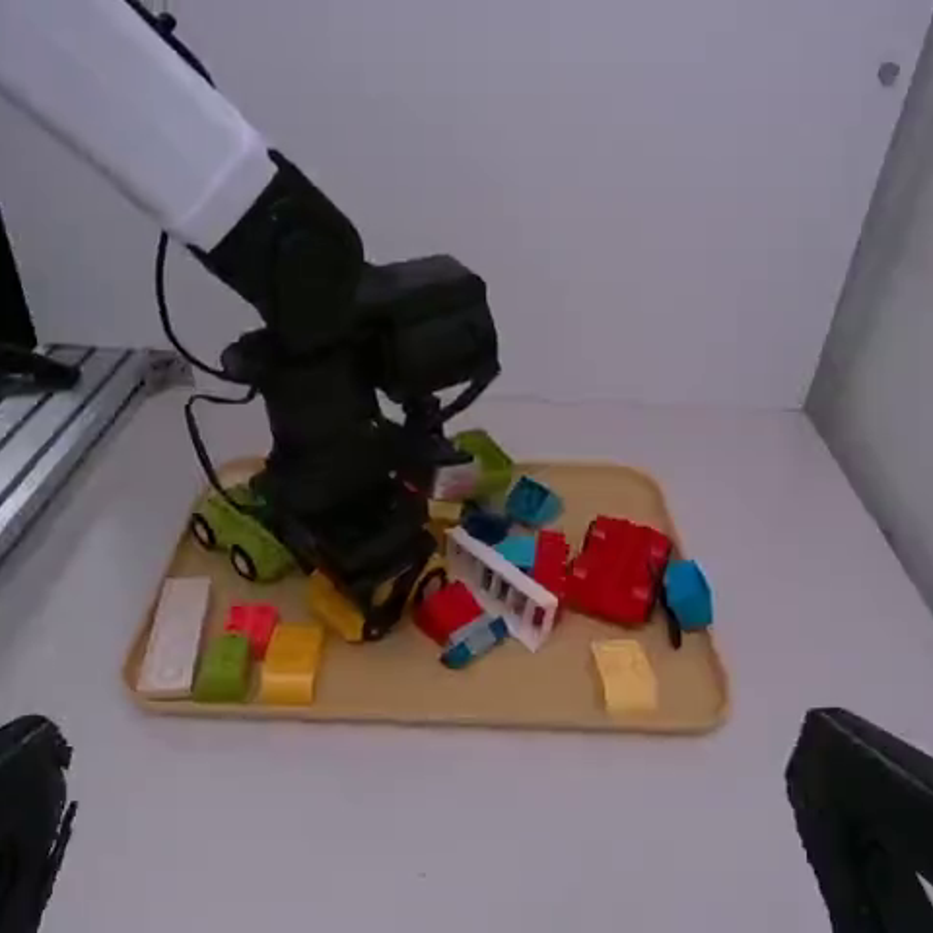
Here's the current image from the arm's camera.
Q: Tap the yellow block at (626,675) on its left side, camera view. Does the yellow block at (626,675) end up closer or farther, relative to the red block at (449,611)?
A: farther
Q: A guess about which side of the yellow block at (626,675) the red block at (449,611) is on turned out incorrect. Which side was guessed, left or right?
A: right
